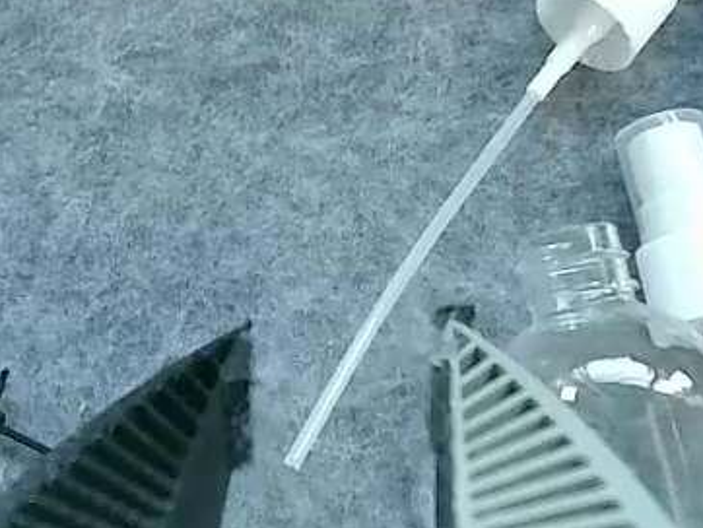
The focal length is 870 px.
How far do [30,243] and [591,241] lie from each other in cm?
12.1

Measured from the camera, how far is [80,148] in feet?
0.651

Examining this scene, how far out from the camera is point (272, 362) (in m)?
0.185

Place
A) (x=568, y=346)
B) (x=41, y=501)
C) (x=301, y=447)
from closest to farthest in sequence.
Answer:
(x=41, y=501) → (x=568, y=346) → (x=301, y=447)

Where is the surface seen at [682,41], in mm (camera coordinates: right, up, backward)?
(70, 48, -193)

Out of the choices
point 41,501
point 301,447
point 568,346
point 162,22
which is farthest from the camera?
point 162,22

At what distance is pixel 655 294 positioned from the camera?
0.168 meters

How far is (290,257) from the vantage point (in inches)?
7.46

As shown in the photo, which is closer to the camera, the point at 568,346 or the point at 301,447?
the point at 568,346

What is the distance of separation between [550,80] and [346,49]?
4.6cm

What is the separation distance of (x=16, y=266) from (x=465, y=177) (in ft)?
0.335

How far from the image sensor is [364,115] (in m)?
0.195

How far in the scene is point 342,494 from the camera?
0.179 m

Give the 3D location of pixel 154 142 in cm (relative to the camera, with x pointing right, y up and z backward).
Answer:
(-4.5, 2.8, -19.7)

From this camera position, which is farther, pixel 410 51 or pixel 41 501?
pixel 410 51

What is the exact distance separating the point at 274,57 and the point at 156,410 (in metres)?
0.107

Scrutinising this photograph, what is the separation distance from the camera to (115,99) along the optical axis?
20.0cm

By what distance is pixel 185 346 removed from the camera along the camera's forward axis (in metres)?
0.188

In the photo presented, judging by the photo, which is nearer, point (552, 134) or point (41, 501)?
point (41, 501)

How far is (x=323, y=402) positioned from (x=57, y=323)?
62 millimetres

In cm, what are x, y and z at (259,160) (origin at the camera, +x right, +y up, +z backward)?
(-2.1, 2.3, -19.5)

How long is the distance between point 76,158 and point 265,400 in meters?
0.071

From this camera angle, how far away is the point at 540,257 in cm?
17.8
